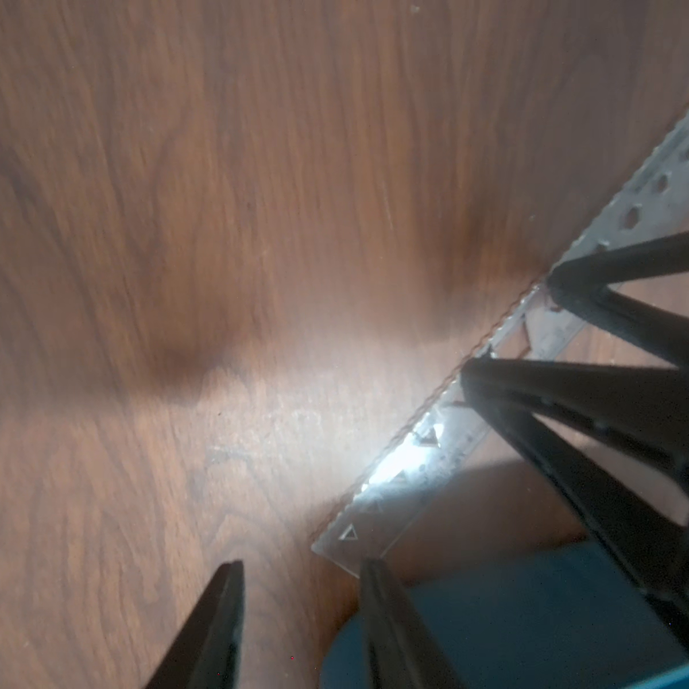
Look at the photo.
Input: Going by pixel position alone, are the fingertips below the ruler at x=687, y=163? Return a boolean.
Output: true
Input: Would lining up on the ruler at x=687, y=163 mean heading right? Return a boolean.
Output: true
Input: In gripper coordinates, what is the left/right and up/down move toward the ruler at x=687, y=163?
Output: right 14.4 centimeters; up 8.1 centimeters
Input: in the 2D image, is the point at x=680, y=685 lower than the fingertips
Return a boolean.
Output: true
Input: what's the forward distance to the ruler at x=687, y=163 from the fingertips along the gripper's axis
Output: 9.8 centimeters
